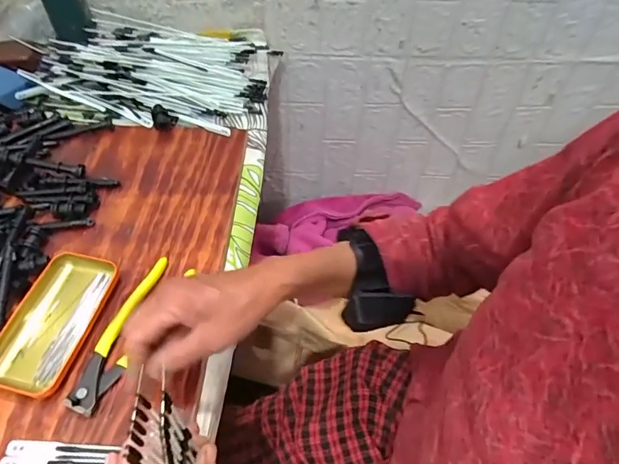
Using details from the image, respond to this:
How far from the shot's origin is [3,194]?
0.53 metres

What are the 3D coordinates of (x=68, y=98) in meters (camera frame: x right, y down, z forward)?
(-0.372, -0.206, 0.649)

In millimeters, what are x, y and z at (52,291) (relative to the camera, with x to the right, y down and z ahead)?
(-271, 63, 443)

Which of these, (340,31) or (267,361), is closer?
(340,31)

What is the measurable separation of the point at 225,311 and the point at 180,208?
22.4cm

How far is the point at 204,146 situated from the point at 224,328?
1.077 feet

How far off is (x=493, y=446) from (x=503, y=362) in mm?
46

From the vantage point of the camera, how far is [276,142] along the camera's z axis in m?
1.00

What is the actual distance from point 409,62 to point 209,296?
0.69 meters

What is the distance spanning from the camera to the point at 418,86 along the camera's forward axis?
890mm

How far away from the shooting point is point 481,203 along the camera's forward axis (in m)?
0.37

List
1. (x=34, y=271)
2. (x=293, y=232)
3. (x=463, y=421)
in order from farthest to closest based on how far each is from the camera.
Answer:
(x=293, y=232) > (x=34, y=271) > (x=463, y=421)

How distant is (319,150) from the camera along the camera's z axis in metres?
1.03

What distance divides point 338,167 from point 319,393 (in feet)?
2.05

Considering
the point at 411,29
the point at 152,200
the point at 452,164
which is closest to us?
the point at 152,200

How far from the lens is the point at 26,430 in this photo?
36.3cm

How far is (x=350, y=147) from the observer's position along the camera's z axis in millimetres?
1018

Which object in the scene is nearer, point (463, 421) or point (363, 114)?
point (463, 421)

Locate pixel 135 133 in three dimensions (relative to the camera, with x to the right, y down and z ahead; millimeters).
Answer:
(-253, -142, 616)

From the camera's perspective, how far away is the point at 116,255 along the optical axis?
474mm

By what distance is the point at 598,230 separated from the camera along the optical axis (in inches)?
8.43

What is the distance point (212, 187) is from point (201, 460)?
1.038ft

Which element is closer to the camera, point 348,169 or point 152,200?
point 152,200
